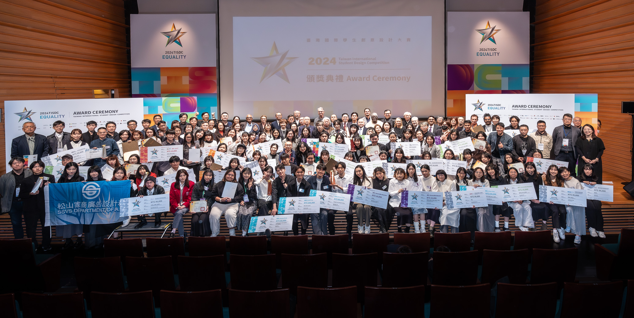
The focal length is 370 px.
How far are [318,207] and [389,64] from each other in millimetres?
7951

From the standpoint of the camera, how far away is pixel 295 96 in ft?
41.4

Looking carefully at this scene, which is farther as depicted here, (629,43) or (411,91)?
(411,91)

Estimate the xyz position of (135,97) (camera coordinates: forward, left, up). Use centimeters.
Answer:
(1019, 496, 167)

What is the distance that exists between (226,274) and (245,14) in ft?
32.5

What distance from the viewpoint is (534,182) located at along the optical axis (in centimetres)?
645

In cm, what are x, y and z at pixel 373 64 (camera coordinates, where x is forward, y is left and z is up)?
(1244, -189, 315)

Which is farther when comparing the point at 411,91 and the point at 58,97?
the point at 411,91

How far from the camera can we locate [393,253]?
13.2 feet

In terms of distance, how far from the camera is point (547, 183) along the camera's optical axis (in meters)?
6.35

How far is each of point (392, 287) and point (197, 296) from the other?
1.82 meters

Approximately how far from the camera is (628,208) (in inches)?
287

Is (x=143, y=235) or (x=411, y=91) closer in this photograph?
(x=143, y=235)

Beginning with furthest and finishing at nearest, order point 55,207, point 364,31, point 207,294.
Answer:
point 364,31 → point 55,207 → point 207,294

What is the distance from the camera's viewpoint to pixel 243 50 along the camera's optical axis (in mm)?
12391

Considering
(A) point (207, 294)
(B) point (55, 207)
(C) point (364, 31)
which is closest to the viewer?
(A) point (207, 294)

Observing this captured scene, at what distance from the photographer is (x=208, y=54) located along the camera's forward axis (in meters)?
12.5

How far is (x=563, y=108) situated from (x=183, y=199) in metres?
9.02

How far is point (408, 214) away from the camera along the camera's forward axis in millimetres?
6348

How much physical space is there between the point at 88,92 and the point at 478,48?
1223cm

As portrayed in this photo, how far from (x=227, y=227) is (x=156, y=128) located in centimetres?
401

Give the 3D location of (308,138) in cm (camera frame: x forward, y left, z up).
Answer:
(862, 21, 48)

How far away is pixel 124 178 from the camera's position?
6387mm
